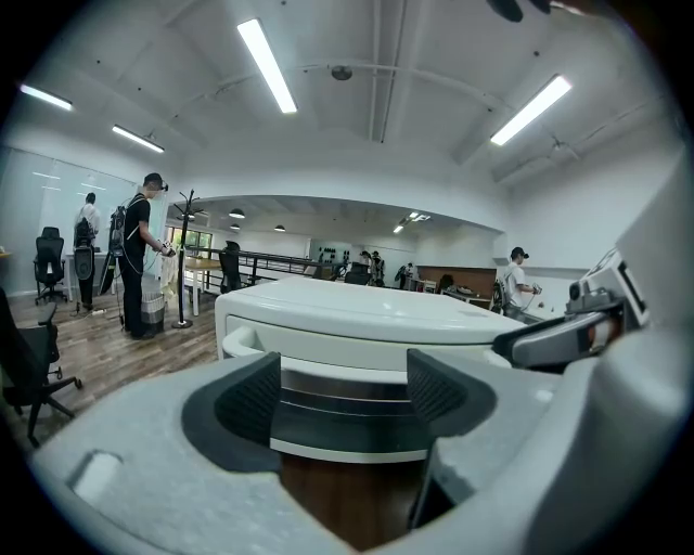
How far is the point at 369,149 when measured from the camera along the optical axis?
98.66 inches

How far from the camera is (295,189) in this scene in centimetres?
264.7

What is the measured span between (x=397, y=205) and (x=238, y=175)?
317.9 cm

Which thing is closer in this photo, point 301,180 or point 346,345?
point 346,345

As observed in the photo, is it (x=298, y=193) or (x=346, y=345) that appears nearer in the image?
(x=346, y=345)

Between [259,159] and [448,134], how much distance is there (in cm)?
346.7

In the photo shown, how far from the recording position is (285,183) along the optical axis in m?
2.650

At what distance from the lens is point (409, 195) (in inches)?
99.90

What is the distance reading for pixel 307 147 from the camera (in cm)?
256.8

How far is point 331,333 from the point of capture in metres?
0.156

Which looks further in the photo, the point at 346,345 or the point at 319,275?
the point at 319,275

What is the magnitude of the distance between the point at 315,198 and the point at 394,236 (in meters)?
2.785

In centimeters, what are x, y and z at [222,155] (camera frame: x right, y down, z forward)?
(-275.3, -264.3, 267.9)

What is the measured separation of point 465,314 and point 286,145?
3.696 metres

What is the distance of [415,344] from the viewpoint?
0.156m

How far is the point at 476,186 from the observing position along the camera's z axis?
242.2cm

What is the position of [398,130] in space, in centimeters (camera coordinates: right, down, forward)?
(89.2, -243.4, 220.1)
